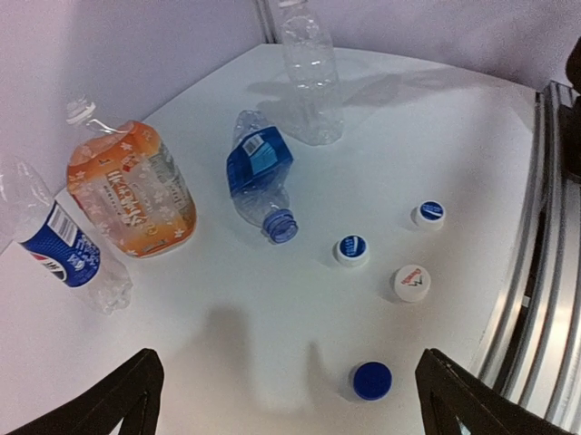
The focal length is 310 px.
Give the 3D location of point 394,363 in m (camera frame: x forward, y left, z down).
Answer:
(0.215, -0.084, 0.120)

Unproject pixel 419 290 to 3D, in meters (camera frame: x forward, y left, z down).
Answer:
(0.240, -0.111, 0.066)

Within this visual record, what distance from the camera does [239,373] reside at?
9.29 inches

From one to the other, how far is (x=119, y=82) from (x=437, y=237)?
2.076ft

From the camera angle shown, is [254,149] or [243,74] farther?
[243,74]

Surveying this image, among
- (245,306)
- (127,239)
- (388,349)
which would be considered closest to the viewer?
(388,349)

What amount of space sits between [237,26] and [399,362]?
32.17 inches

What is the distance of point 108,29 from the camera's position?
1.529 feet

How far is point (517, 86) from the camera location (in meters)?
0.435

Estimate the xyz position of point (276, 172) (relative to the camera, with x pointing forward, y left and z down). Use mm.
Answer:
(351, 13, -45)

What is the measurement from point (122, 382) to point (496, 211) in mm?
349

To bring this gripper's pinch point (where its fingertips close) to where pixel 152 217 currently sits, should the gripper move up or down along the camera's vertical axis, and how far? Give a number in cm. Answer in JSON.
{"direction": "up", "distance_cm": 4.8}

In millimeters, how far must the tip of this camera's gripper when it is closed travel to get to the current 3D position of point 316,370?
155

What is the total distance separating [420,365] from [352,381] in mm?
144

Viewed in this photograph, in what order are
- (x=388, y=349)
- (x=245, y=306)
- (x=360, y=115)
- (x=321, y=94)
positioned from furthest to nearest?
(x=360, y=115)
(x=321, y=94)
(x=245, y=306)
(x=388, y=349)

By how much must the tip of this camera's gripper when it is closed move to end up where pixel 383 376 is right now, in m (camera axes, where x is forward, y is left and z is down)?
(0.113, -0.072, 0.073)

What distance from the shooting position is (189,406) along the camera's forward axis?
22.2 centimetres

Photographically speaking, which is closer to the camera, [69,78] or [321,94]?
[321,94]

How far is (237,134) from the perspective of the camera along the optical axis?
407mm

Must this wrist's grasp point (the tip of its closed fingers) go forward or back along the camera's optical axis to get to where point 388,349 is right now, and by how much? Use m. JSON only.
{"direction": "forward", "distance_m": 0.131}

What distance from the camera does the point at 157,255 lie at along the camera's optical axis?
34.1cm

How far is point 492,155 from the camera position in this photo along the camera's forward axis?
336mm

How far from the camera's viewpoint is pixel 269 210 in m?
0.329

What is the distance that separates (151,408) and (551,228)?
37.6 centimetres

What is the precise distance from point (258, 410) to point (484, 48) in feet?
2.263

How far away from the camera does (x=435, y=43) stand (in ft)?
1.759

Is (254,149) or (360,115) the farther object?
(360,115)
